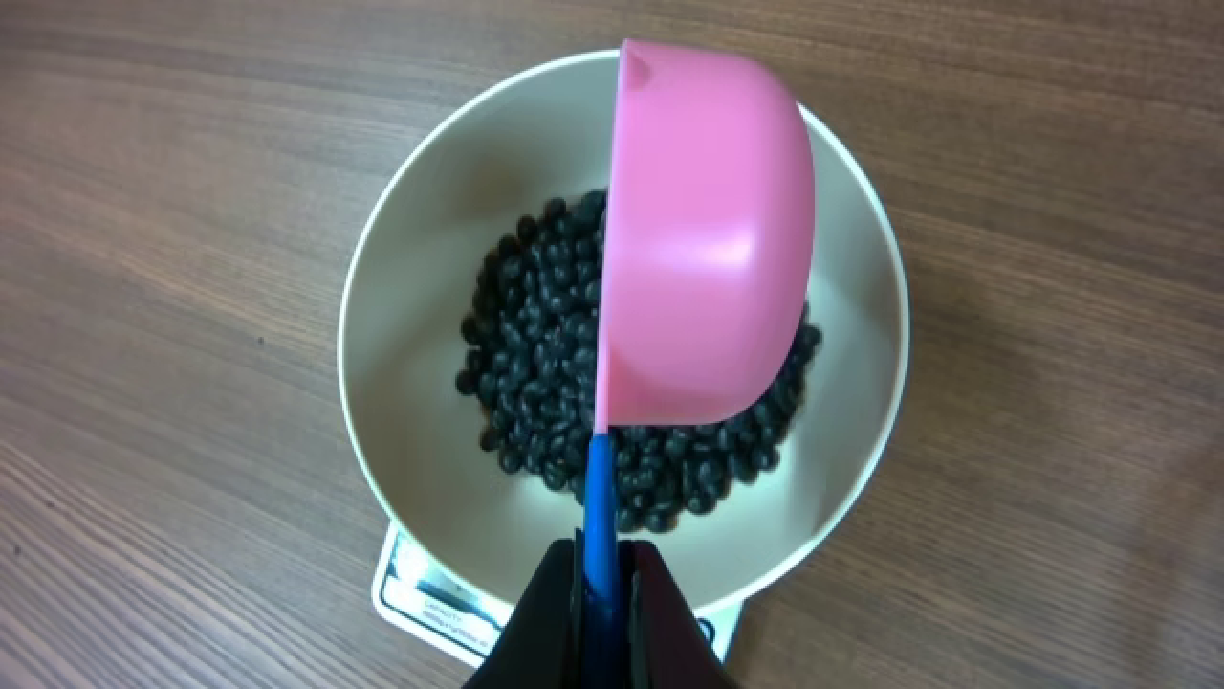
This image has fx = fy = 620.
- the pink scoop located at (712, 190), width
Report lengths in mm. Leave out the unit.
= 35
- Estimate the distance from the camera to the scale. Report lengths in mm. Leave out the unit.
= 266
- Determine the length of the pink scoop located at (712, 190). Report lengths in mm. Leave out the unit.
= 66
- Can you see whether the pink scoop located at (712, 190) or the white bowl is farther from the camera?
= white bowl
